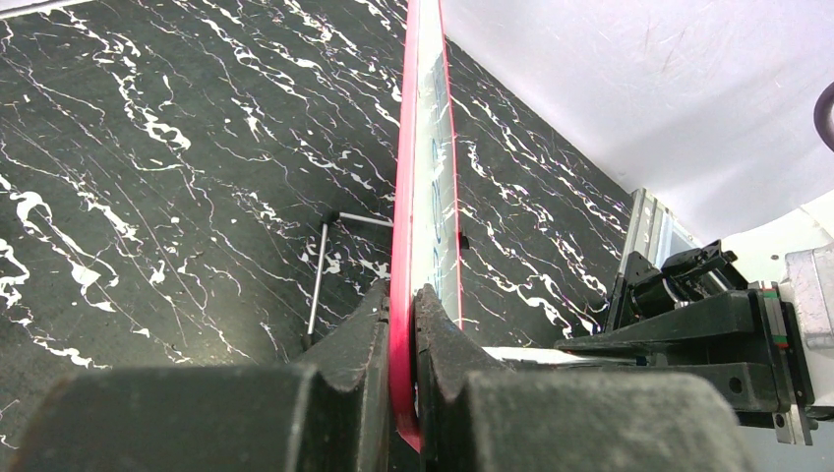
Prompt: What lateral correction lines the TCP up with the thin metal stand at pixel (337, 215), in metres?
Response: 0.073 metres to the left

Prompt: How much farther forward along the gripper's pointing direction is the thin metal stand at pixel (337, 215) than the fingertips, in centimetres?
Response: 22.6 centimetres

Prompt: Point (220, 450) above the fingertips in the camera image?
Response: no

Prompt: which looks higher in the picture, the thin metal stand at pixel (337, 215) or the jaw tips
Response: the thin metal stand at pixel (337, 215)

